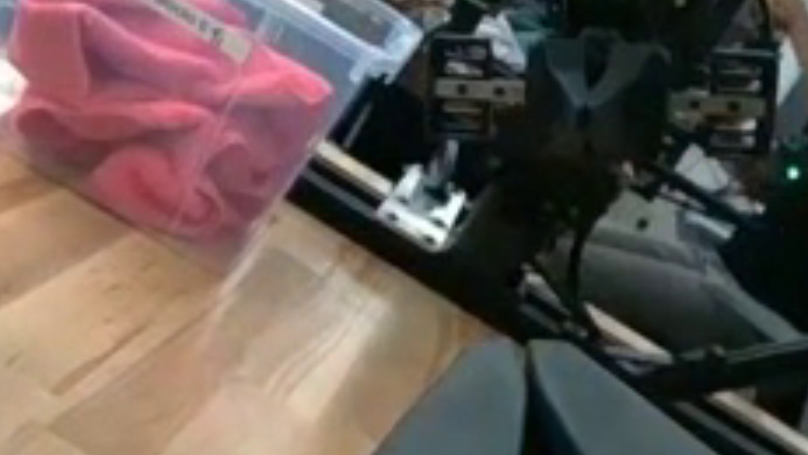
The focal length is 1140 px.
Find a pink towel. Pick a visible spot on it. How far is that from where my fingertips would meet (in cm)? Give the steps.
Where the fingertips would meet: at (532, 400), depth ≈ 11.0 cm
Pink towel: at (183, 120), depth ≈ 59.6 cm
Ahead = object depth - fingertip depth = 59.6 - 11.0 = 48.6 cm
Right of the fingertips ≈ -13.8 cm
Down from the fingertips ≈ -6.2 cm
Straight-line distance = √(ahead² + right² + down²) = √(48.6² + (-13.8)² + (-6.2)²) = 50.9 cm
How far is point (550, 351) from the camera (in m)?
0.10
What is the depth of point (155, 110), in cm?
59.6
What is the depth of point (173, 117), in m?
0.60
